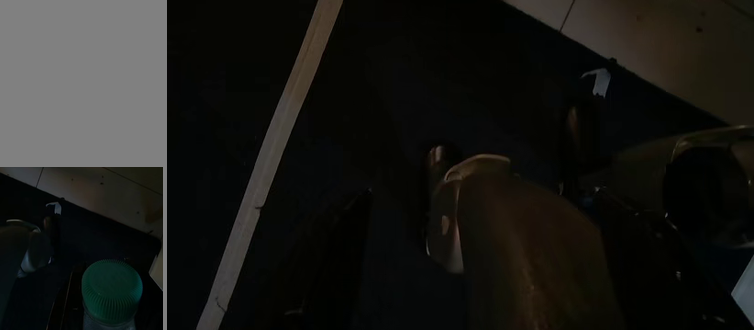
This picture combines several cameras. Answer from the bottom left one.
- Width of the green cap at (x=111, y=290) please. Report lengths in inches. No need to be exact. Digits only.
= 1
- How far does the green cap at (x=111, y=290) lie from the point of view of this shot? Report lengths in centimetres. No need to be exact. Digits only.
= 6
